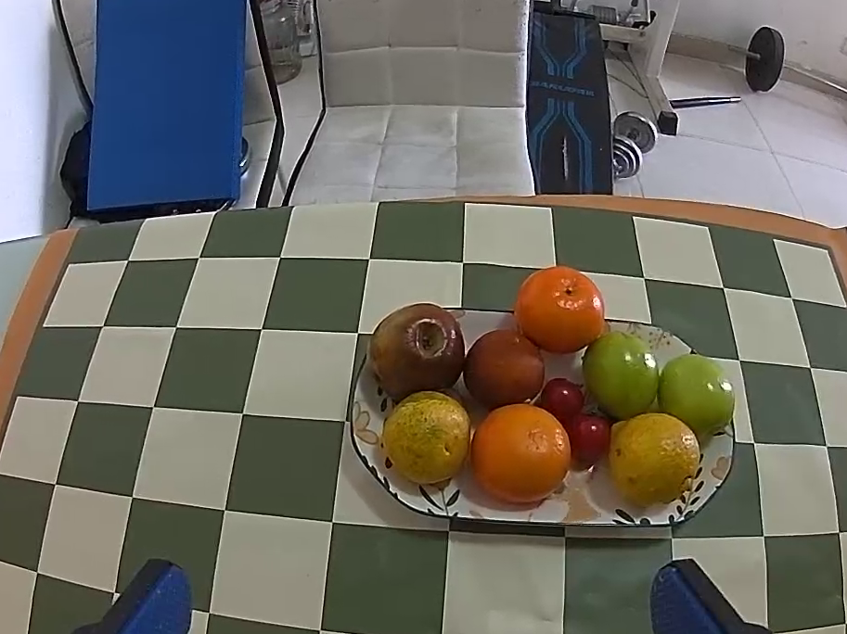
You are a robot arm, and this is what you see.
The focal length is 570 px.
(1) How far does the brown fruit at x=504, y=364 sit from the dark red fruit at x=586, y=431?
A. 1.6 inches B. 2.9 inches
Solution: B
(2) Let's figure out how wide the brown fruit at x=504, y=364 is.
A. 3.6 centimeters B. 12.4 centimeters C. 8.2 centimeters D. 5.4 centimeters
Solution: D
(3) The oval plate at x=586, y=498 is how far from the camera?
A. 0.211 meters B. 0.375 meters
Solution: B
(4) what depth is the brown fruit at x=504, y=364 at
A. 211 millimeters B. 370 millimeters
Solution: B
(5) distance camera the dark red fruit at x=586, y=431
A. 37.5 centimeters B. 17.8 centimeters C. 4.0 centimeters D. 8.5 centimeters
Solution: A
